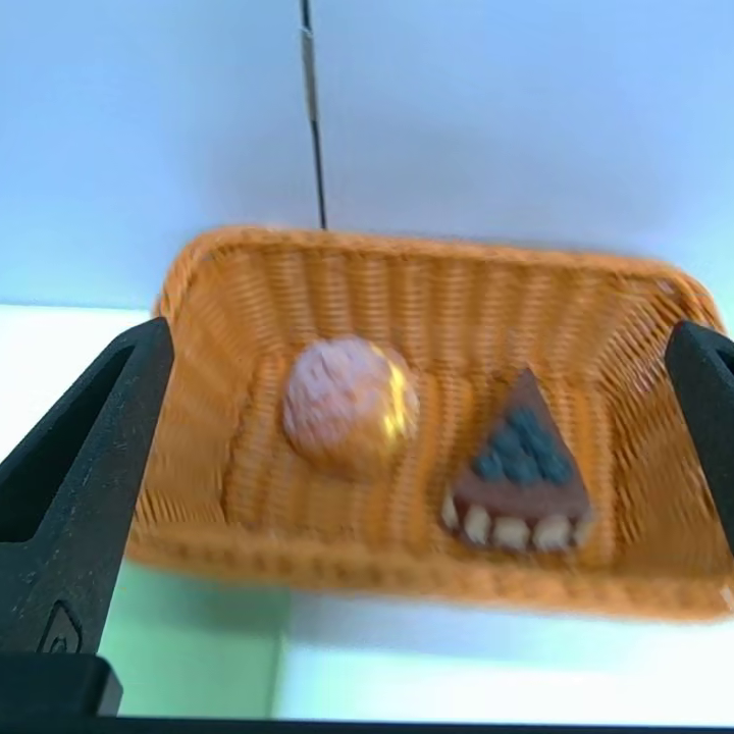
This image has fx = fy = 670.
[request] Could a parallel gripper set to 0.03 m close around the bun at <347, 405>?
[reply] no
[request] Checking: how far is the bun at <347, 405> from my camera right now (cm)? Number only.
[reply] 34.0
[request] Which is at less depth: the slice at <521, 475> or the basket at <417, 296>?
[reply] slice
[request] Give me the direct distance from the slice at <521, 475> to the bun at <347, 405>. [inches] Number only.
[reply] 3.7
